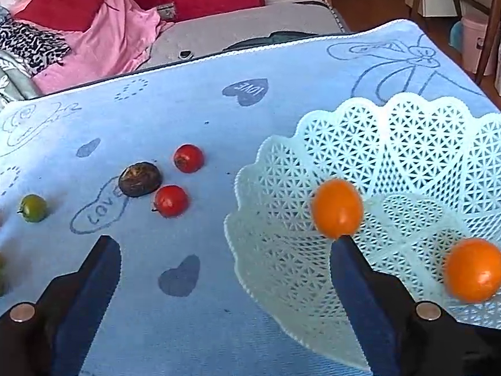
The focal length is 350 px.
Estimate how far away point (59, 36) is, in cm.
143.6
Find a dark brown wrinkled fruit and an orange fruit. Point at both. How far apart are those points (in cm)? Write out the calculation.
Dark brown wrinkled fruit: pixel (141, 179), depth ≈ 32.2 cm
Orange fruit: pixel (336, 205), depth ≈ 21.9 cm
Difference in the image plane ≈ 14.9 cm
Depth difference = 32.2 - 21.9 = 10.3 cm
Distance = √(difference in the image plane² + depth difference²) = √(14.9² + 10.3²) = 18.1 cm
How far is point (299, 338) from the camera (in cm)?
13.3
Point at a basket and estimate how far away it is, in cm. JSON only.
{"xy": [438, 174], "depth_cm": 23.4}
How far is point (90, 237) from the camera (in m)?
0.300
